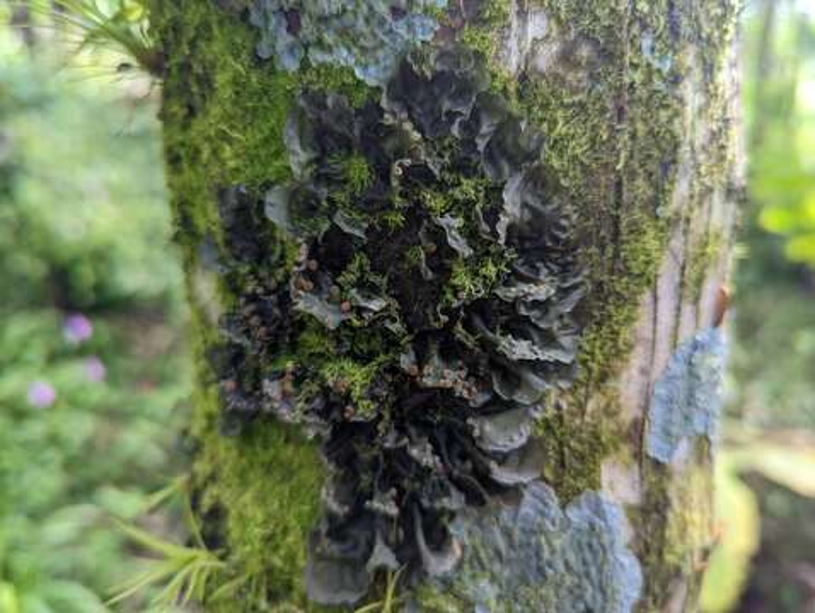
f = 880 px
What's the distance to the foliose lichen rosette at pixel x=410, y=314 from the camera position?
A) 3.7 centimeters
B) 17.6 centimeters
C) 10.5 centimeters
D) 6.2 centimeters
B
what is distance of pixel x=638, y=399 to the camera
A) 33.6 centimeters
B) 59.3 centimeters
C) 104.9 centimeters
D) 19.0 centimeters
D
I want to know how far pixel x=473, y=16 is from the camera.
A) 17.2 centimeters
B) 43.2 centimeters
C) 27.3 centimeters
A
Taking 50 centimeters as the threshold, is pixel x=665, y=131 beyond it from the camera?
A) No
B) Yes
A
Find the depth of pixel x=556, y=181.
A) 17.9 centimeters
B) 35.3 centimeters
A
